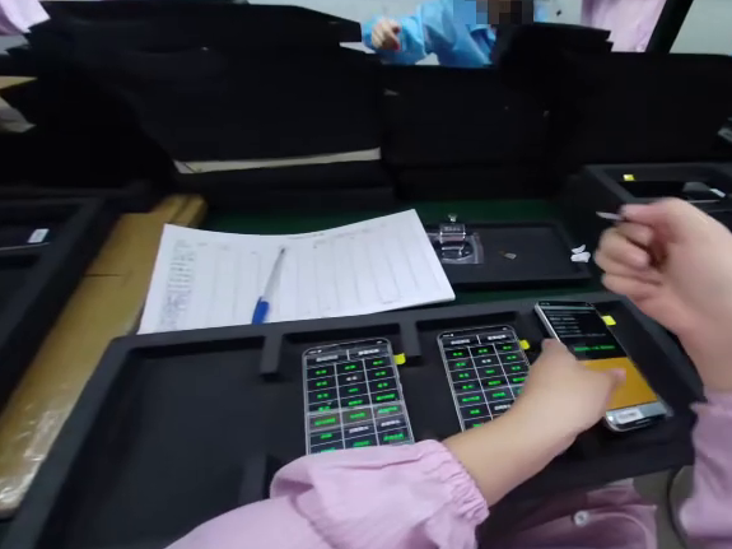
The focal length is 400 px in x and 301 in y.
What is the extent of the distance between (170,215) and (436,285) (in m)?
0.37

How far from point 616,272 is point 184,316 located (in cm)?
41.3

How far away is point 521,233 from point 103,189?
49.8 cm

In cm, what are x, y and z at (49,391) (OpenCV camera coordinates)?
(-23.7, 12.4, 39.3)

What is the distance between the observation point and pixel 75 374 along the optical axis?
396 millimetres

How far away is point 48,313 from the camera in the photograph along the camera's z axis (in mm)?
456

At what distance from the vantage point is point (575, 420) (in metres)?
0.20

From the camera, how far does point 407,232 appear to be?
20.22 inches

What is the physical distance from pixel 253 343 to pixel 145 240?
259mm

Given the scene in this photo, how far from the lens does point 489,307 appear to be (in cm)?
38.9

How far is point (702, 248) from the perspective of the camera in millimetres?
171

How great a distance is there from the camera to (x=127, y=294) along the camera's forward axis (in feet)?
1.58

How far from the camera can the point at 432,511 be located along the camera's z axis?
168mm

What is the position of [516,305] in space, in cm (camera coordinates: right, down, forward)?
(15.0, 3.9, 38.6)

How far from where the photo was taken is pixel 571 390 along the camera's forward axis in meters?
0.21

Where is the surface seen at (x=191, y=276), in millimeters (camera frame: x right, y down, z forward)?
(-177, 7, 512)
